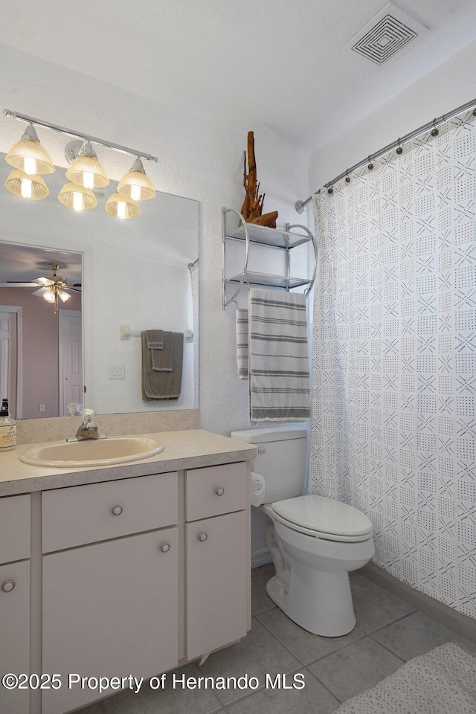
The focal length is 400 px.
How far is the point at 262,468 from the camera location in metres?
2.04

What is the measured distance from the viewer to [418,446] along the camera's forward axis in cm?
179

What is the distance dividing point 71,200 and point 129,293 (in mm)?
441

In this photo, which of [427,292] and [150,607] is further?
[427,292]

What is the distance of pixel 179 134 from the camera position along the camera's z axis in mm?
2002

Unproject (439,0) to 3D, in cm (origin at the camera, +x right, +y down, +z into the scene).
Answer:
(72, -127, 143)

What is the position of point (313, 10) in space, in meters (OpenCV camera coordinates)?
(0.28, -1.27, 1.47)

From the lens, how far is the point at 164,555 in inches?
52.5

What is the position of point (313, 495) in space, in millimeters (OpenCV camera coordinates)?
(387, 711, 2066)

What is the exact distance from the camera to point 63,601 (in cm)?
117

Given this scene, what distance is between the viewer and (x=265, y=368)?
2.05 m

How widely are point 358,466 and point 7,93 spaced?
2265 mm

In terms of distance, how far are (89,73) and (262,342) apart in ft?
4.66

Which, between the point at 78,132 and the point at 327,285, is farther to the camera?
the point at 327,285

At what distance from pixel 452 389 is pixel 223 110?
1.71 meters

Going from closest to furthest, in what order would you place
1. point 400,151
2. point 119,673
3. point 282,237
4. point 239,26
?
point 119,673, point 239,26, point 400,151, point 282,237

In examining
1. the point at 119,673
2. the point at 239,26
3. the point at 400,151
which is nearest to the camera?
the point at 119,673

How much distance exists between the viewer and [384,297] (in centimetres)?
195

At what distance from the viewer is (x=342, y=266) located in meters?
2.19

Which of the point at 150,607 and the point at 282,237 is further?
the point at 282,237

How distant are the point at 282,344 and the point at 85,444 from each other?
1.08 meters

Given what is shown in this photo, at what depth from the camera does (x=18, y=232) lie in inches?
62.8

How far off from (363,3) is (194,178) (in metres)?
0.97
